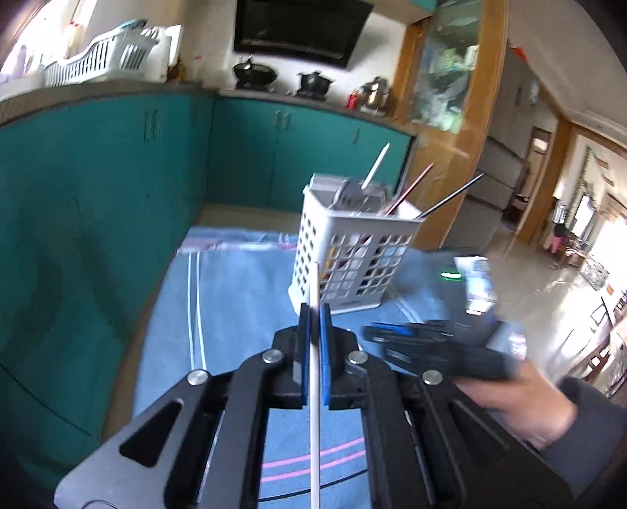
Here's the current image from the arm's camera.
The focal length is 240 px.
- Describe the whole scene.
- The view is of a kitchen with cabinets along the walls and pots on the counter. A basket with sticks and utensils stands on a cloth-covered surface, with black gripper jaws in the foreground and a person's hand on a dark device at the right. Beyond the kitchen, a bright room with a shiny floor can be seen.
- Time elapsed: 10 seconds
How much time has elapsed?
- 10 seconds have elapsed.
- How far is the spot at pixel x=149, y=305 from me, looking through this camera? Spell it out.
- Seventy-six centimetres.
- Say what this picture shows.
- A black gripper holds a thin pale stick near a white basket of utensils in a kitchen.
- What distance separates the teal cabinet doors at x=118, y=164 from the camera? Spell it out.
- Forty-five centimetres.
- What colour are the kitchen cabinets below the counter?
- The cabinets below the counter are teal.
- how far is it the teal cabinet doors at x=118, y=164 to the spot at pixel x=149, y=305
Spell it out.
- Fifty-five centimetres.
